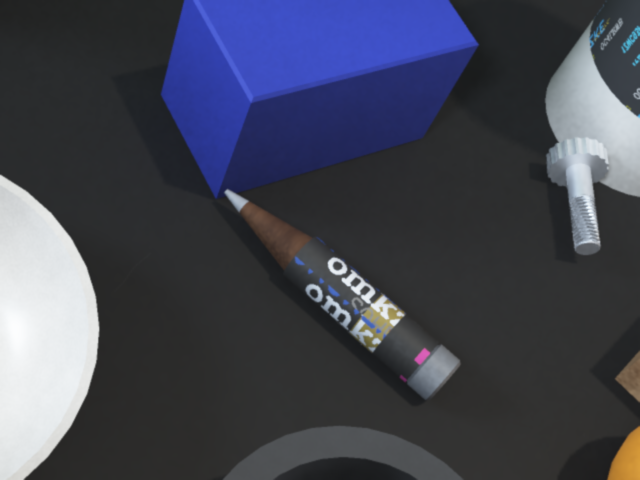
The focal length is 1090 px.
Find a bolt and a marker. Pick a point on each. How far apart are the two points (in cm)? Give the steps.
Bolt: at (578, 176), depth: about 42.9 cm
Marker: at (353, 302), depth: about 37.0 cm
Difference in the image plane: about 10.1 cm
Depth difference = 42.9 - 37.0 = 5.9 cm
Straight-line distance = sqrt(difference in the image plane^2 + depth difference^2) = sqrt(10.1^2 + 5.9^2) = 11.7 cm
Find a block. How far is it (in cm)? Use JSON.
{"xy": [307, 81], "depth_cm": 35.7}
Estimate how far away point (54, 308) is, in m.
0.338
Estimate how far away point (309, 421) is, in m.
0.362
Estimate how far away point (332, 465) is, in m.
0.311
